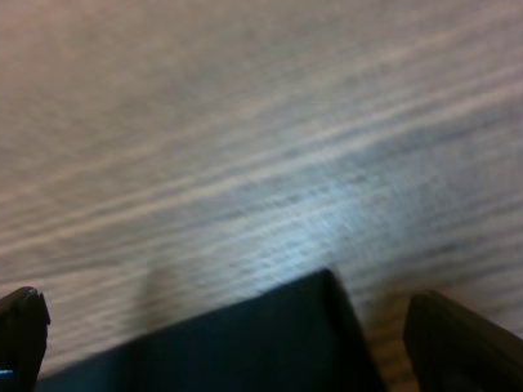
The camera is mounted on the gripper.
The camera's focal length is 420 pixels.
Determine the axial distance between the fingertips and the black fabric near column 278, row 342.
Approximately 17 mm
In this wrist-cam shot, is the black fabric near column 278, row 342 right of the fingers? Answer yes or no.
Yes
